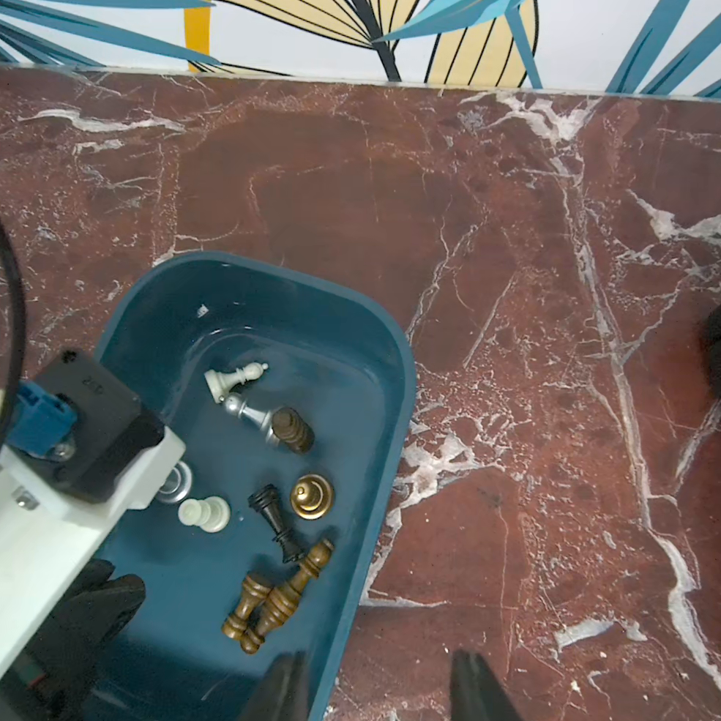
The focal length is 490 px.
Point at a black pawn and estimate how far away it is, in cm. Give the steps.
Pixel: (263, 503)
Opposite edges: (259, 491), (299, 558)
Span in the image = sqrt((299 - 259)^2 + (558 - 491)^2) = 78 px
Real span ≈ 4.2 cm
Distance = focal length * real span / span in the image = 490 * 4.2 / 78 = 26.4 cm
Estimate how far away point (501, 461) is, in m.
0.300
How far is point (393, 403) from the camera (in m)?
0.291
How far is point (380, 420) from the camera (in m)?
0.302
